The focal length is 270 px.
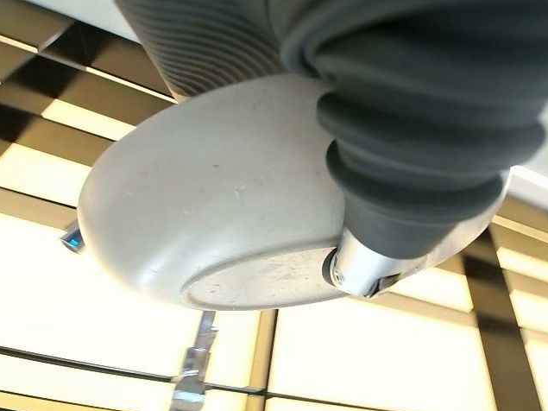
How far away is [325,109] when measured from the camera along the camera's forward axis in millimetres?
71

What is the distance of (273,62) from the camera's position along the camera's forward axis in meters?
0.103

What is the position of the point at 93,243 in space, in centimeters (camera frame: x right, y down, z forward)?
(-8.1, 1.8, 12.3)

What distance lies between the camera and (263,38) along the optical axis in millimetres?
96

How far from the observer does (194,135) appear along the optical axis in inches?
4.05

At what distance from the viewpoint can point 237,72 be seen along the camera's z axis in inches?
4.43

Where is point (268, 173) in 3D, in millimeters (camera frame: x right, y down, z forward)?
(-2, -12, 101)

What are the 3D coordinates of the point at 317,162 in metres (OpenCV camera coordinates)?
(0.016, -0.016, 0.100)

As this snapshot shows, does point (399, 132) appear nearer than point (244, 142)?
Yes

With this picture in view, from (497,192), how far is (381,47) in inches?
2.11

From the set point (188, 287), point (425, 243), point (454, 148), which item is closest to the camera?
point (454, 148)

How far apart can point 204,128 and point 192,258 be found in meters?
0.053

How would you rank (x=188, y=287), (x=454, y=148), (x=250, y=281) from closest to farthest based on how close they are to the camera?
(x=454, y=148)
(x=188, y=287)
(x=250, y=281)

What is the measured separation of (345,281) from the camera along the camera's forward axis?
0.401 feet

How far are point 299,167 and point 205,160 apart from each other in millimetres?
35

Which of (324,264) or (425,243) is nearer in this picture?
(425,243)

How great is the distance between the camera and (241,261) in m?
0.110

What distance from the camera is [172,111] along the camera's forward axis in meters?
0.106

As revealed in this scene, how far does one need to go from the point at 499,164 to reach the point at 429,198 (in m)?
0.016

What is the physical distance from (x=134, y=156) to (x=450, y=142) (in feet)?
0.347

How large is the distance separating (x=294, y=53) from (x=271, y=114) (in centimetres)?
3.6

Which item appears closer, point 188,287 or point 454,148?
point 454,148

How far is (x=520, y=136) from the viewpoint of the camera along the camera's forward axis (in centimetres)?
6.1
